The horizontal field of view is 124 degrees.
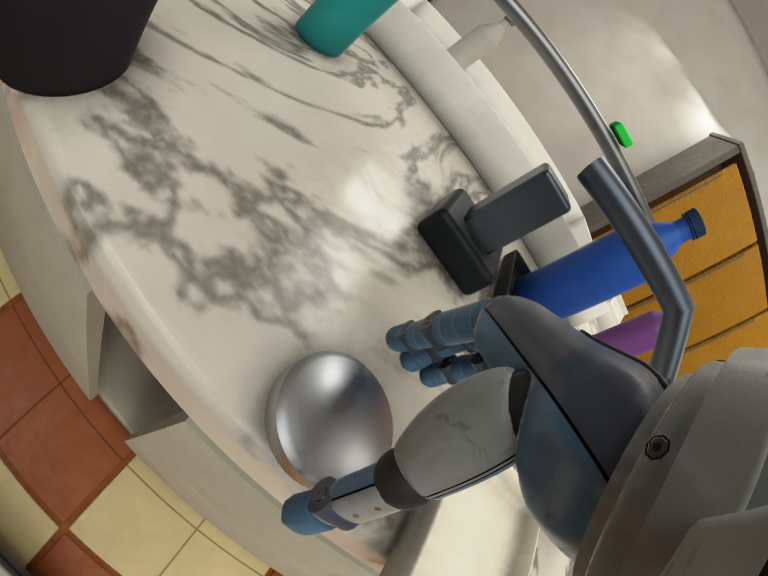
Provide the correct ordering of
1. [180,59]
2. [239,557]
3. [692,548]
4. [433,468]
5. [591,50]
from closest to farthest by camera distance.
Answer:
[692,548] < [433,468] < [180,59] < [239,557] < [591,50]

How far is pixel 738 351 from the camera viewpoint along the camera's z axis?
0.037 meters

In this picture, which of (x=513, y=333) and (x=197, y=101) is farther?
(x=197, y=101)

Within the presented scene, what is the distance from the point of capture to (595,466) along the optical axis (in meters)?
0.047

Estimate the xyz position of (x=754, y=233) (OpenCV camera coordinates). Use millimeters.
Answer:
(2498, -367, 1443)

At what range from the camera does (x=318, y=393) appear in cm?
15.0

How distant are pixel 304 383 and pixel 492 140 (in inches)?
18.27

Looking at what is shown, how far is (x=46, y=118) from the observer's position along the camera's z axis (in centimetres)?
10.2

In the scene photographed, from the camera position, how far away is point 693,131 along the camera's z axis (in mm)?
1809

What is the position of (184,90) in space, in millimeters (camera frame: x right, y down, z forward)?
(-124, -123, 173)

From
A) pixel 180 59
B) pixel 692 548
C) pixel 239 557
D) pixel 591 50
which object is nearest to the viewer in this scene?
pixel 692 548

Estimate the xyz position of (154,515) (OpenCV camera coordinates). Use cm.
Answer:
(-56.4, 55.9, 62.0)

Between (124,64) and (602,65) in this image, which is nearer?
(124,64)

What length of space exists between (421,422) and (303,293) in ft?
0.390

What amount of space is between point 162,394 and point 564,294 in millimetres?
889

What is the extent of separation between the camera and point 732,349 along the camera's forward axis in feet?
6.039

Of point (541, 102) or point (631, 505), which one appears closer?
point (631, 505)

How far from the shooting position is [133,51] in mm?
136

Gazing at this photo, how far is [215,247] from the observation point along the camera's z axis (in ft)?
0.512

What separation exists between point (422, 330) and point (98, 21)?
208 millimetres

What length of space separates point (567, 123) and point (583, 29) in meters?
0.776

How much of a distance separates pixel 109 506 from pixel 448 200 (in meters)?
0.954

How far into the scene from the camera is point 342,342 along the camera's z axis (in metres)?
0.191
